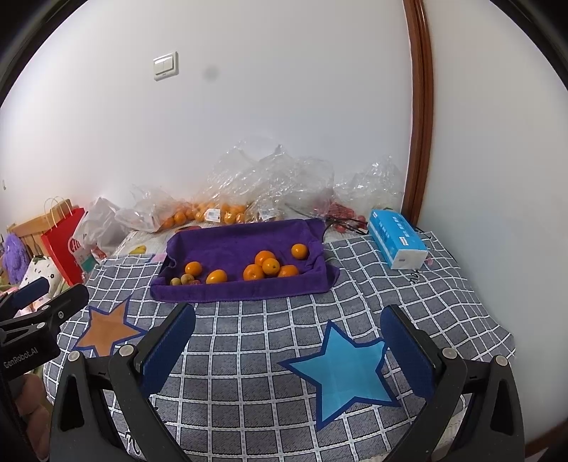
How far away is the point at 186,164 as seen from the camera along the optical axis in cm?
61.8

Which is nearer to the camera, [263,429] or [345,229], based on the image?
[263,429]

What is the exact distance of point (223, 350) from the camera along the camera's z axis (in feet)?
0.943

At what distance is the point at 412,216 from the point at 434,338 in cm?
52.4

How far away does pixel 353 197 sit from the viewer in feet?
1.988

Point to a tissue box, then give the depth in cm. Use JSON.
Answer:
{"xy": [395, 241], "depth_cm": 40.7}

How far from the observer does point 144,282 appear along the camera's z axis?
40.6cm

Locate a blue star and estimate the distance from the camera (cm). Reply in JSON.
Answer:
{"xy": [344, 366], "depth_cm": 26.4}

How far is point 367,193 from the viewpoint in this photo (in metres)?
0.595

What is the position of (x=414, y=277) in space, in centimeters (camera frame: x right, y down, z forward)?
(25.9, 7.2, 39.3)

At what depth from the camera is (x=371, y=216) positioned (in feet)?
1.678

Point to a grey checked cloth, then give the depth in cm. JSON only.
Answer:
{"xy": [247, 355], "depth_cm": 28.1}

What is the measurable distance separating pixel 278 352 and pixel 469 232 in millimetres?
539

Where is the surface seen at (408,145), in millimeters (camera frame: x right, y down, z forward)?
(401, -323, 601)

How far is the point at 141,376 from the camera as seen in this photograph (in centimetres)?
5.4

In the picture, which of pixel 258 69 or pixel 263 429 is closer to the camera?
pixel 263 429

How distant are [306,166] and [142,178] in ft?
1.881

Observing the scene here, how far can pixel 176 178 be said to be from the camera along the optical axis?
64.0 cm

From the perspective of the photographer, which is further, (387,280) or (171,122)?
(171,122)

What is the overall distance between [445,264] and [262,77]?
69.7 centimetres
